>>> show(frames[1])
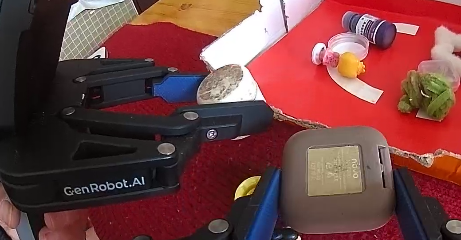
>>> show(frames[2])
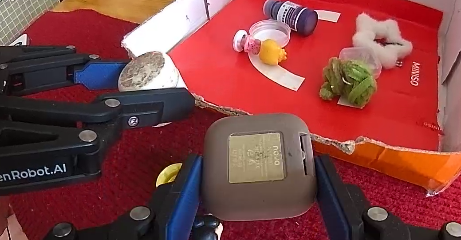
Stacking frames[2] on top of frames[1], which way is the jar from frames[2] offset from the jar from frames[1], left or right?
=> left
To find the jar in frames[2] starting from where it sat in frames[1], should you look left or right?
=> left
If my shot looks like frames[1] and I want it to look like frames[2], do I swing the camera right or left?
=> right
